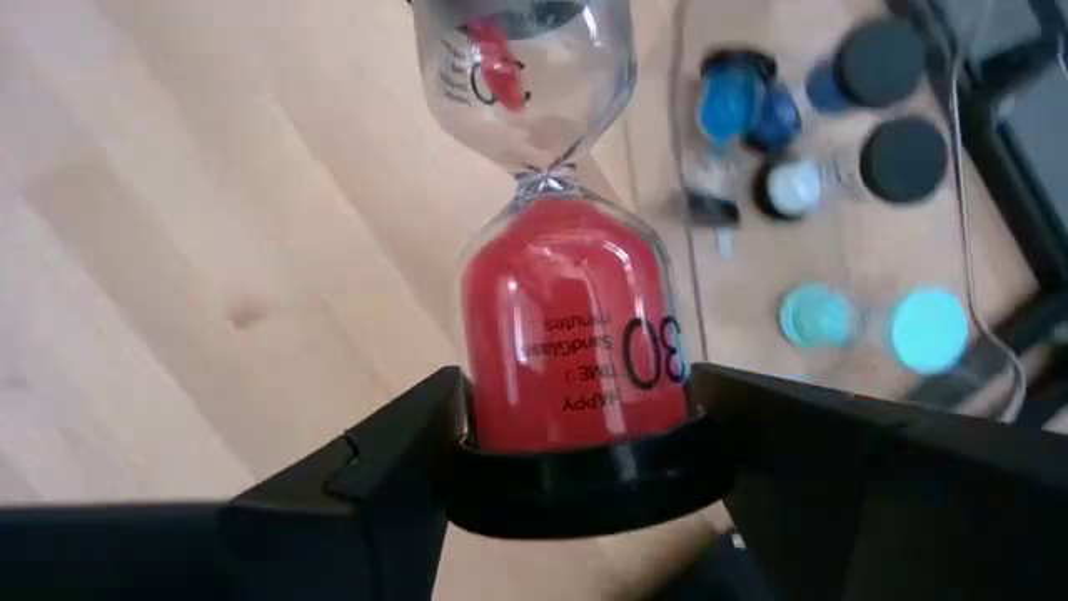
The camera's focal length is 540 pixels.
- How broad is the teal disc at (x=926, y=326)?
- 4.2 centimeters
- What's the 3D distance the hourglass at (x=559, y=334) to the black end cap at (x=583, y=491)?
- 2.2 centimeters
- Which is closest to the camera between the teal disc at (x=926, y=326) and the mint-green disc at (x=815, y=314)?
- the teal disc
